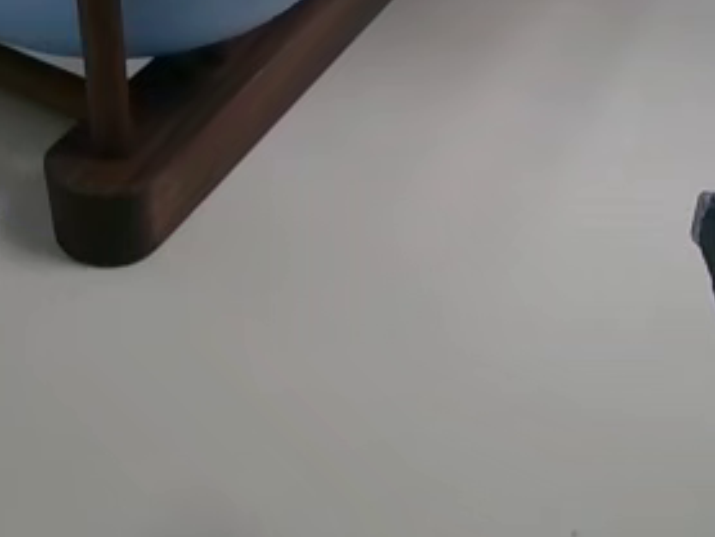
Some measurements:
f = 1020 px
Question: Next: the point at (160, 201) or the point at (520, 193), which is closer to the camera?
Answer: point at (160, 201)

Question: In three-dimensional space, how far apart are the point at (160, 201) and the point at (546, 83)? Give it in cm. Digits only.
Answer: 11.8

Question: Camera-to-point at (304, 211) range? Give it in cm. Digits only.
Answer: 23.1

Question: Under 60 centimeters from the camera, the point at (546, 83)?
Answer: Yes.

